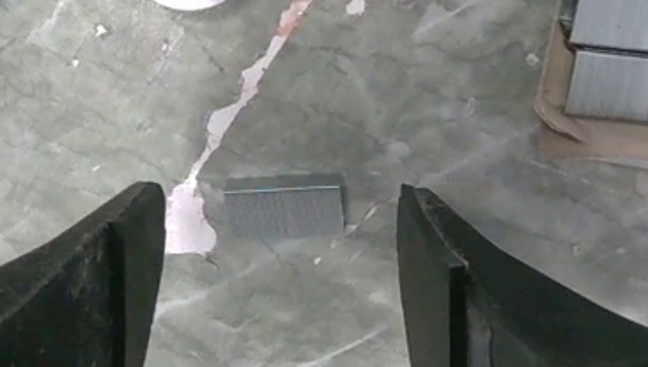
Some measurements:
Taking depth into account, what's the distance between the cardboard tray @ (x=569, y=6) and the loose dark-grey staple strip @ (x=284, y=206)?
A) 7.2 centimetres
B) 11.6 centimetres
A
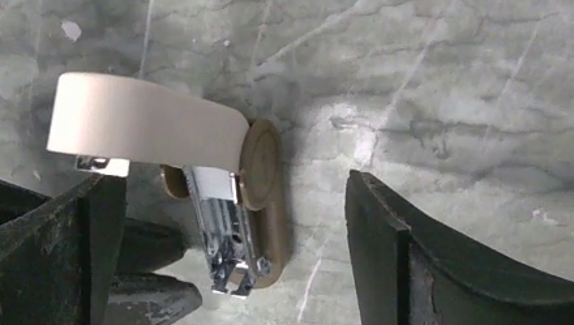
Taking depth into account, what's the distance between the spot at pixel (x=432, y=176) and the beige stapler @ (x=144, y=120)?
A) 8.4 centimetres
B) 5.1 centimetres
A
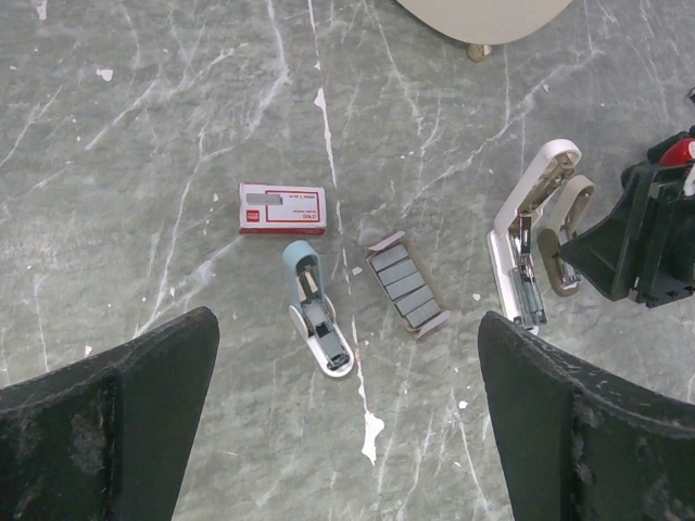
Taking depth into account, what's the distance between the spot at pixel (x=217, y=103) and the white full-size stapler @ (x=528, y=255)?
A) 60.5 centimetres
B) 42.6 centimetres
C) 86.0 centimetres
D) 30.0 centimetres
D
